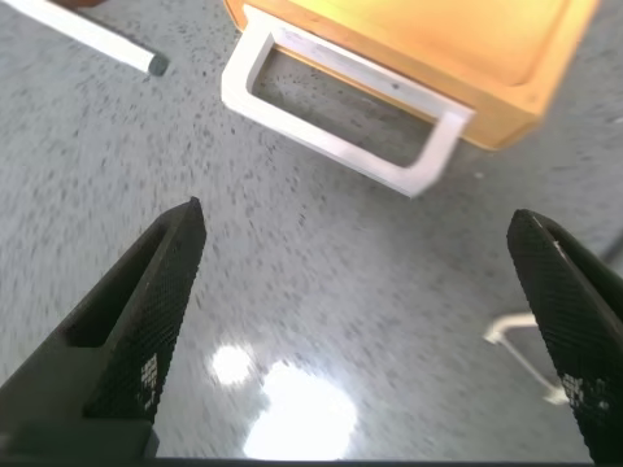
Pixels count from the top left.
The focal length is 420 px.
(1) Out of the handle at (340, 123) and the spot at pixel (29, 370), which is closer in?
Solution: spot at pixel (29, 370)
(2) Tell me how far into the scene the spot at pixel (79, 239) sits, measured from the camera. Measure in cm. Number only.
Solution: 30.9
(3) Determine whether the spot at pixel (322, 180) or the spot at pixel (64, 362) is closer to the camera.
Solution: spot at pixel (64, 362)
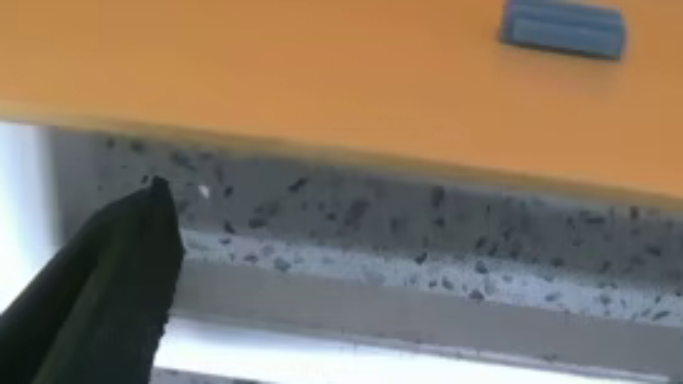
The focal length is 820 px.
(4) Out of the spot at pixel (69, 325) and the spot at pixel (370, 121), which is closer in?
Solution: spot at pixel (370, 121)
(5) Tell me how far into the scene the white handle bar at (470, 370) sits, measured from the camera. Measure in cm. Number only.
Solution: 12.1
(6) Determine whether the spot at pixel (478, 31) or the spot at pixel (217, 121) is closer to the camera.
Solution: spot at pixel (217, 121)
